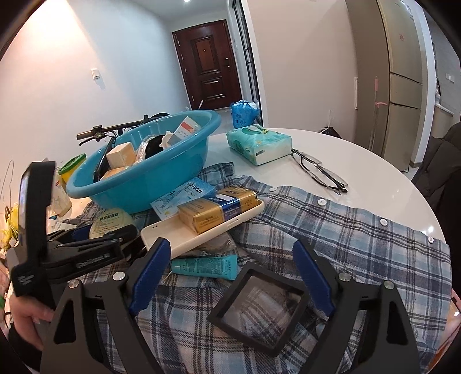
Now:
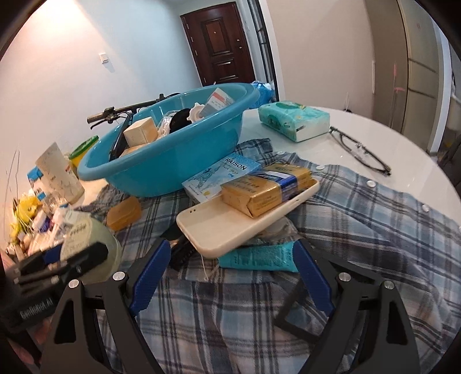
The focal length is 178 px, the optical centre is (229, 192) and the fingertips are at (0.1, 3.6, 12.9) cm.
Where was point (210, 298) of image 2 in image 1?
[164, 298]
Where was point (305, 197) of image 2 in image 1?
[246, 217]
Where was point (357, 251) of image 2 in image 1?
[291, 264]
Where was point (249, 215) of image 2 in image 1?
[195, 231]
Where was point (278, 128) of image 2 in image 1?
[242, 153]
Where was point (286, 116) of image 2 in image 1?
[248, 141]
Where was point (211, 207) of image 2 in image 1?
[169, 224]
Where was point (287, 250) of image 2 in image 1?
[227, 261]
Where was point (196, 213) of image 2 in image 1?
[157, 228]
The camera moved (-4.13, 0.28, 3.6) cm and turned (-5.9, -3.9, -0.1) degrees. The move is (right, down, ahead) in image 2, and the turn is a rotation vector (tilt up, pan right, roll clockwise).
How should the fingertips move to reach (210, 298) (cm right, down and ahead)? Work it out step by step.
In image 1: (164, 298)
Lens distortion: too large to triangulate
Depth ≈ 13.6 cm
Right of the camera ≈ -1.7 cm
Down from the camera ≈ 9.5 cm
From the fingertips = (right, down, depth) - fingertips = (-1.7, 9.5, 13.6) - (0.1, 3.6, 12.9) = (-1.8, 5.9, 0.7) cm
Would the fingertips close on that exact spot? no
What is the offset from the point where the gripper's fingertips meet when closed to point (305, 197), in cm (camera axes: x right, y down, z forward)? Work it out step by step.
In image 1: (246, 217)
Lens distortion: too large to triangulate
Depth ≈ 16.2 cm
Right of the camera ≈ 7.4 cm
Down from the camera ≈ 0.5 cm
From the fingertips = (right, down, depth) - fingertips = (7.4, 0.5, 16.2) - (0.1, 3.6, 12.9) = (7.3, -3.1, 3.3) cm
Would the fingertips close on that exact spot? no
